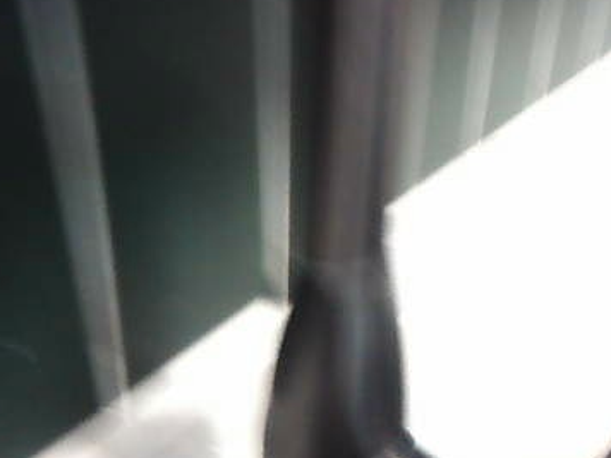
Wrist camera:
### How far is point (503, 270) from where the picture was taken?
42.2 centimetres

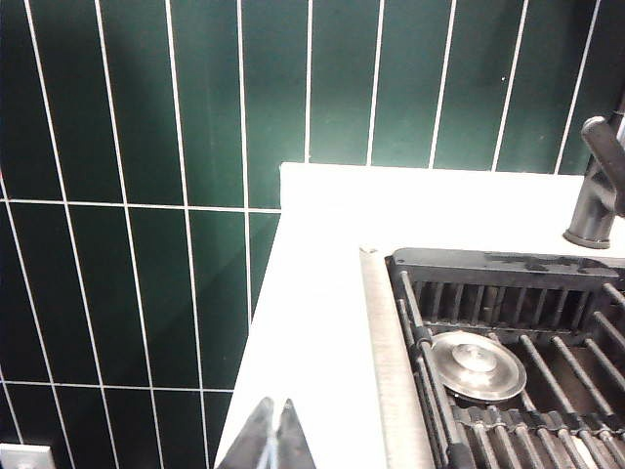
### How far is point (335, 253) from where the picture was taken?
44.9 centimetres

